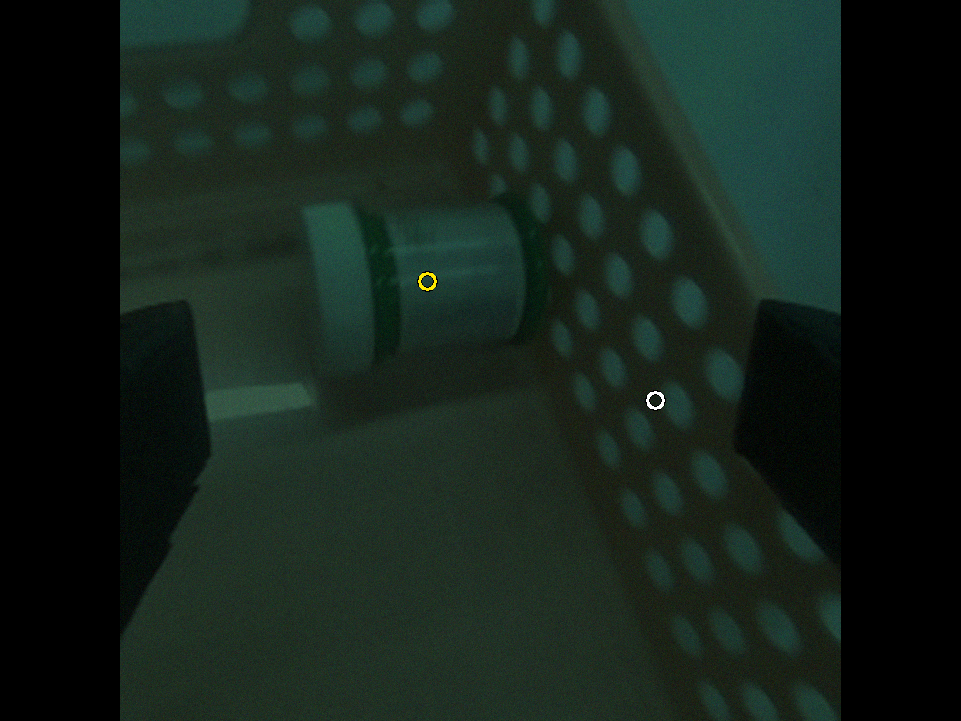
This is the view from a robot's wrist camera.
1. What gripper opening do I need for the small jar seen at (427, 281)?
Roughly 3.3 cm.
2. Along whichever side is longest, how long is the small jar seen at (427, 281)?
Roughly 5.6 cm.
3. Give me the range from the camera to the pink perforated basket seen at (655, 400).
Roughly 14.7 cm.
